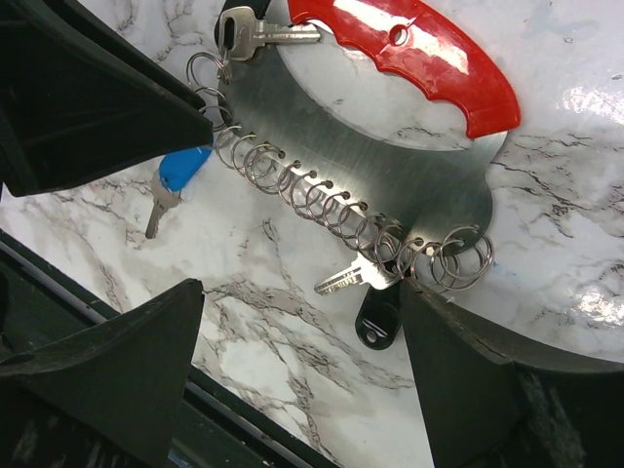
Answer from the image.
Horizontally in the photo, is the path from the black tag at (377, 317) to the blue-headed key at (180, 171) to the right or to the left? left
Hey, in this wrist-cam shot, is the black tag at (377, 317) down or up from the blue-headed key at (180, 171)? down
